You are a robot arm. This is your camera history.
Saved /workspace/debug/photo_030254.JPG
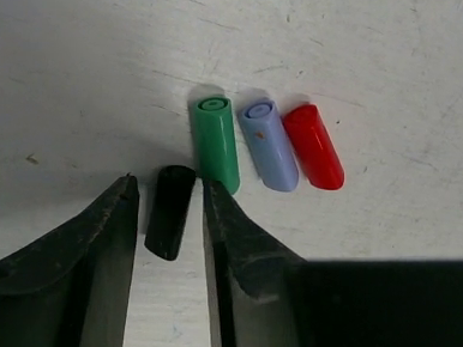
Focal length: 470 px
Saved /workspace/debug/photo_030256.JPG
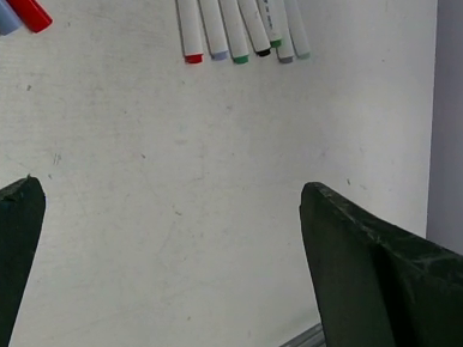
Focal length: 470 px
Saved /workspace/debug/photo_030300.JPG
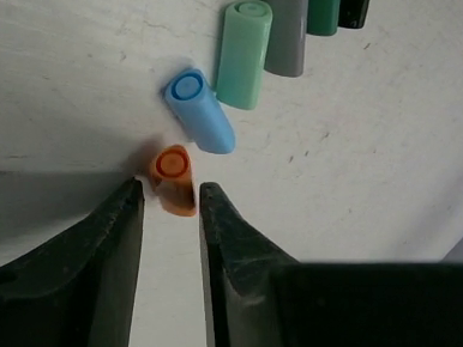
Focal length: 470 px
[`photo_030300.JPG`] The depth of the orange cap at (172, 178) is 14.1 cm.
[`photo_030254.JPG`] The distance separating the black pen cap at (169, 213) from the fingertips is 0.9 cm.
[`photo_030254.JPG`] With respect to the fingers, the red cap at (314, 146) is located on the right.
